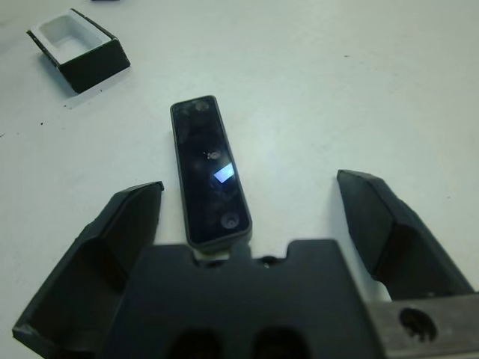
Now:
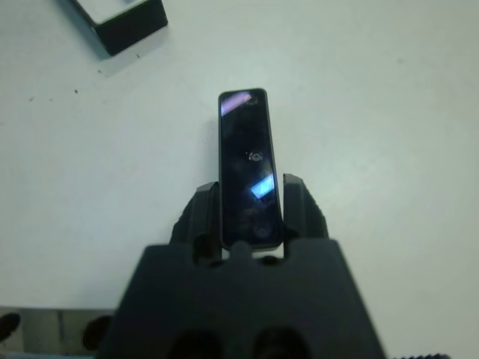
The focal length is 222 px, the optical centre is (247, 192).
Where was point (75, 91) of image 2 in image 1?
[41, 123]
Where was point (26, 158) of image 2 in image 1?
out of view
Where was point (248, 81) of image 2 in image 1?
[199, 94]
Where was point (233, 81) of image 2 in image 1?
[186, 96]
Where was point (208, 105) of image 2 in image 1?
[160, 117]
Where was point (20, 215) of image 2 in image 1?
out of view
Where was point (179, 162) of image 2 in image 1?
[127, 169]
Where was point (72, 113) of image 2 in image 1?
[33, 140]
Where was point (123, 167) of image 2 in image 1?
[69, 181]
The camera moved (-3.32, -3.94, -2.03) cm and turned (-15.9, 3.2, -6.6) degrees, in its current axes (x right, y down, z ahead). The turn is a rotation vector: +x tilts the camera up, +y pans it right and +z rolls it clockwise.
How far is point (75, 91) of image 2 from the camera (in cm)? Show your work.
Same point in image 1: (41, 123)
Lens distortion: small
Corrected for the turn = (41, 123) rotated by (15.9, -3.2, 6.6) degrees = (-5, 8)
Shift in y = 8 - 91 = -83 px
Pixels from centre = 8 - 192 = -184 px
Depth = (focal length * move down - pixels from centre * move ahead) / shift = (222 * (-3.94) - (-184) * (-2.03)) / (-83) = (-874.68 - 373.52) / (-83) = -1248.2 / (-83) = 15.0 cm
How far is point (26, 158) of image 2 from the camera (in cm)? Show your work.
Same point in image 1: out of view, so can't triangulate
Depth by eye ~ 13.7 cm
